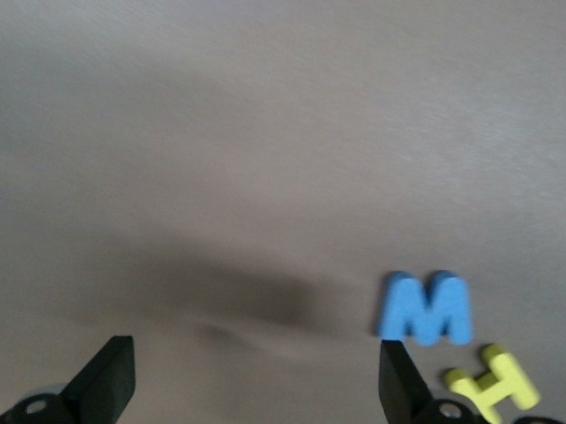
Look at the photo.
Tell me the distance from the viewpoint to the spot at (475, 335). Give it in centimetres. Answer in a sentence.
The camera is 18.7 centimetres from the spot at (475, 335).

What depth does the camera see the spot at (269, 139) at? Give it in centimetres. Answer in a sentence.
The spot at (269, 139) sits about 16.8 centimetres away.

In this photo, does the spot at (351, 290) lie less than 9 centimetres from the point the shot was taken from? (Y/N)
N

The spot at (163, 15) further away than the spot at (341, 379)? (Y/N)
N

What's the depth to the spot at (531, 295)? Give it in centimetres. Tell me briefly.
18.4 centimetres, roughly.

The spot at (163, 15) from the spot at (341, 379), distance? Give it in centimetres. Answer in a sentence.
That's roughly 17.2 centimetres.

